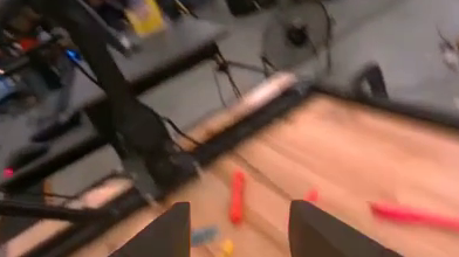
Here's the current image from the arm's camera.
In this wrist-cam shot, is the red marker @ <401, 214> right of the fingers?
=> Yes
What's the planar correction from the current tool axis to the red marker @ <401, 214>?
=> 22.7 cm right; 17.8 cm down
